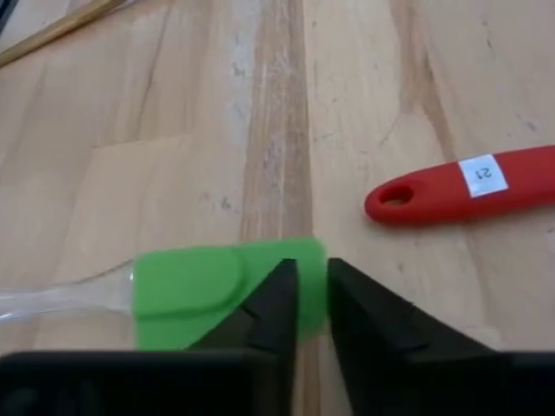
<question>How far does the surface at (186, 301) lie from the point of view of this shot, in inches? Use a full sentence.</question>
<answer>The distance from the camera to the surface at (186, 301) is 3.8 in.</answer>
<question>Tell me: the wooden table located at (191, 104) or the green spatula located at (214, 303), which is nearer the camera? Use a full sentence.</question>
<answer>In this photo, of the wooden table located at (191, 104) and the green spatula located at (214, 303), the one closer to the camera is the green spatula.</answer>
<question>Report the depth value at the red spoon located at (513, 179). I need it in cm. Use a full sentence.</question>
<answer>The camera is separated from the red spoon located at (513, 179) by 9.8 cm.</answer>
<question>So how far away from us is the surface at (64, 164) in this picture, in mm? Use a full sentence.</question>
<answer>The estimated depth of the surface at (64, 164) from the camera is 149 mm.</answer>
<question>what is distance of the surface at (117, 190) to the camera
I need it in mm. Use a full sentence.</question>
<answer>The surface at (117, 190) has a depth from the camera of 135 mm.</answer>
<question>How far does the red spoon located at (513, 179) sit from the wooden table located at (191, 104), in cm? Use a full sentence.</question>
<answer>Going straight from the wooden table located at (191, 104) to the red spoon located at (513, 179) covers 11.3 cm.</answer>
